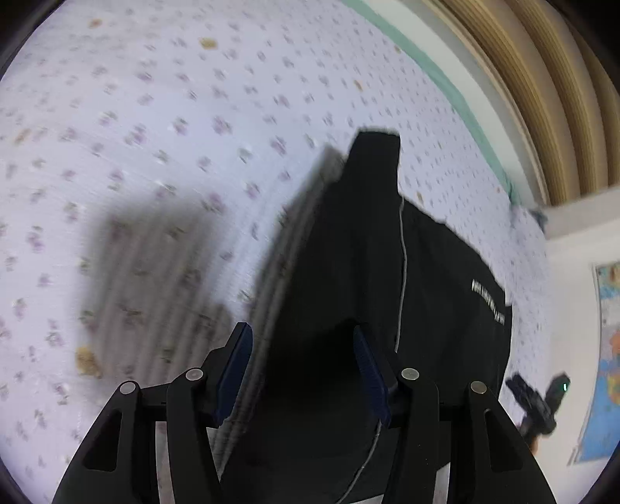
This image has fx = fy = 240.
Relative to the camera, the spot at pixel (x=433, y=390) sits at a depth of 6.5 cm.
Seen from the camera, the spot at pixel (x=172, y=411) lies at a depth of 5.4 cm.
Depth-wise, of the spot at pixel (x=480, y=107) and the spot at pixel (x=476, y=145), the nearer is the spot at pixel (x=480, y=107).
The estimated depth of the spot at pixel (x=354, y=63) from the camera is 34.0 cm.
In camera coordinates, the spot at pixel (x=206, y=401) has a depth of 6.5 cm.
